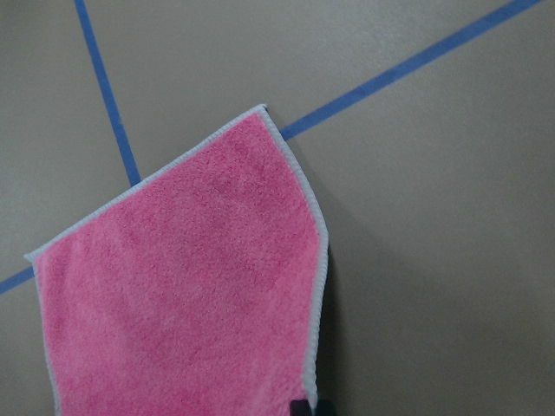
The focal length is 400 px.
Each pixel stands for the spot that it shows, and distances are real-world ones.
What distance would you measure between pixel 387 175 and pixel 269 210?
0.082m

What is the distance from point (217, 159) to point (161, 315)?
4.68 inches

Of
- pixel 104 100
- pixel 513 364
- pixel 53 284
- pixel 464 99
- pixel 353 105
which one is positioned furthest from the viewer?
pixel 104 100

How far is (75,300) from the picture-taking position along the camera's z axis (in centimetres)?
30.9

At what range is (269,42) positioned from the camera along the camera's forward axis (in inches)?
12.22

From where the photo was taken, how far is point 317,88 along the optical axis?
0.946ft

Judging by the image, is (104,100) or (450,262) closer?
(450,262)

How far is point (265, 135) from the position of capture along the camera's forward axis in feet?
0.948

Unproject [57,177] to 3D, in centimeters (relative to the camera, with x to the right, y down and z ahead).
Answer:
(-19.2, -2.6, 34.9)

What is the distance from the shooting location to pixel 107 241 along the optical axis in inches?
12.29

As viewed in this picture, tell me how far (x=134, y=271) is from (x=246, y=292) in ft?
0.301

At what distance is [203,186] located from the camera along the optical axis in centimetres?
29.5

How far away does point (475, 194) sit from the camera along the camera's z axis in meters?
0.240

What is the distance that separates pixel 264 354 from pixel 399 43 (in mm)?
227

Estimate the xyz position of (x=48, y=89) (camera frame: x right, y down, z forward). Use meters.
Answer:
(-0.218, -0.111, 0.379)

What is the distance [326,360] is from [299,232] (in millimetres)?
81

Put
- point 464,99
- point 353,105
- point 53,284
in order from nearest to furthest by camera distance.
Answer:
point 464,99 → point 353,105 → point 53,284

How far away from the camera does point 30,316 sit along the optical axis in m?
0.323

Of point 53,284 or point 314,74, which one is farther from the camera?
point 53,284

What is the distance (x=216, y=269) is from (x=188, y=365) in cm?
6.6

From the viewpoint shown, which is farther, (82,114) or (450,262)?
(82,114)

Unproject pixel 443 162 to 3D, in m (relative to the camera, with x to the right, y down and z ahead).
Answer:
(0.104, -0.028, 0.250)

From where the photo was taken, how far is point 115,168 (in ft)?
1.084
